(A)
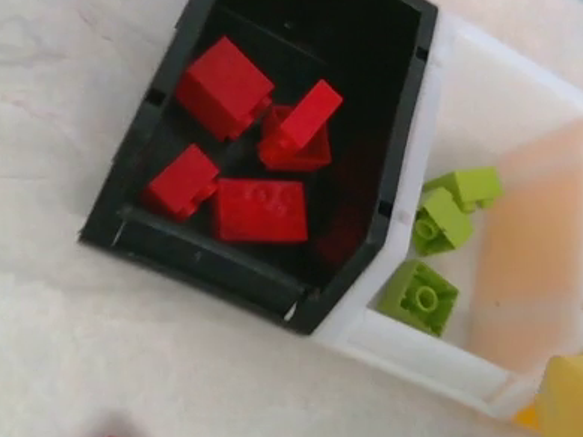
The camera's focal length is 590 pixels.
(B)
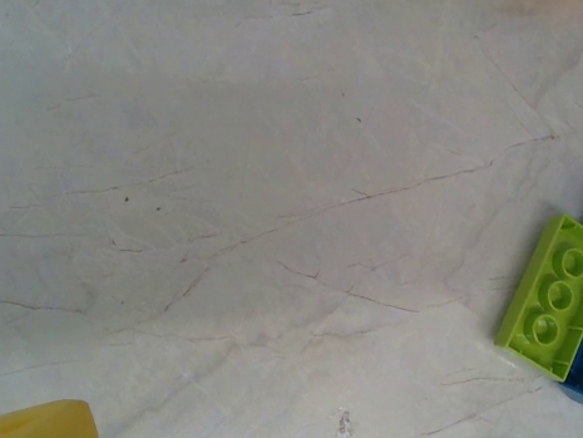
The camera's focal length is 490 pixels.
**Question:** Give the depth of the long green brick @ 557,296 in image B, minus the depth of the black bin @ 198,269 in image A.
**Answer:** -5.8 cm

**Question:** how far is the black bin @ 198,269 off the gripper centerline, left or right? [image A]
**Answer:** 1.9 cm left

